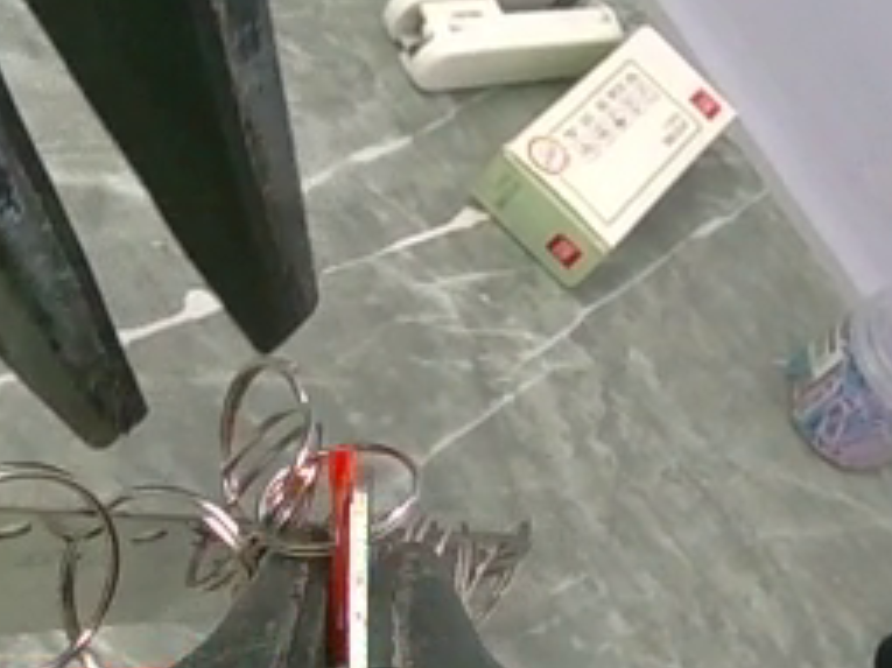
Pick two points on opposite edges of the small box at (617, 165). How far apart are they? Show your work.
Actual size ~ 5.4 cm
Edge pixels: (554, 106), (656, 202)
Size in the image = sqrt((656 - 554)**2 + (202 - 106)**2) = 140 px
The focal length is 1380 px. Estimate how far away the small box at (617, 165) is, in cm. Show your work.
Depth = focal length * actual size / size in the image = 1380 * 5.4 / 140 = 53.2 cm
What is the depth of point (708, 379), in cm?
55.3
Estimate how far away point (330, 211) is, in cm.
50.7
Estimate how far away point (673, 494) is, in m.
0.517
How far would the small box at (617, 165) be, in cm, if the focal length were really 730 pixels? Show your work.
Depth = focal length * actual size / size in the image = 730 * 5.4 / 140 = 28.2 cm
